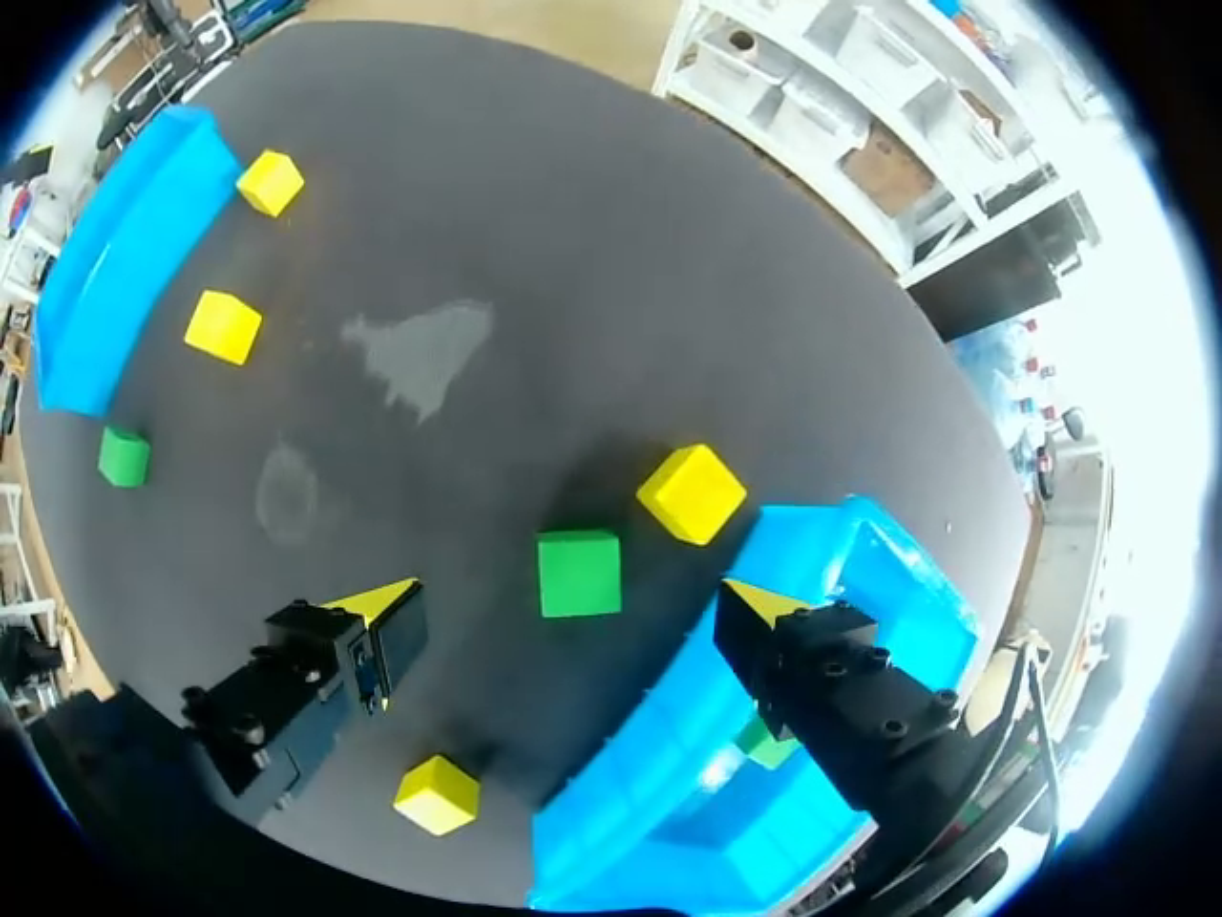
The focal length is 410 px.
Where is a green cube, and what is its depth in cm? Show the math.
Position in the image: (577, 575)
Edges: (537, 576), (619, 572)
Apparent size = √((619 - 537)² + (576 - 572)²) = 82 px
Real size ≈ 2.9 cm
Distance from the camera = focal length · real size / apparent size = 410 · 2.9 / 82 = 14.5 cm
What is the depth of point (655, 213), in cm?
19.0
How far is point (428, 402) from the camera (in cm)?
16.8
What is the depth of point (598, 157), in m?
0.190
